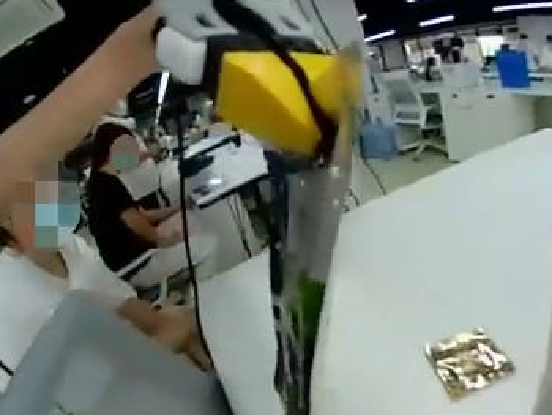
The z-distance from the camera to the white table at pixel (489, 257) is 34.1 centimeters.
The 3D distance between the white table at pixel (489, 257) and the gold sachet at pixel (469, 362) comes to 17.0 centimeters.
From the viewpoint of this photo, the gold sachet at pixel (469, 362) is 22.2 centimeters away.
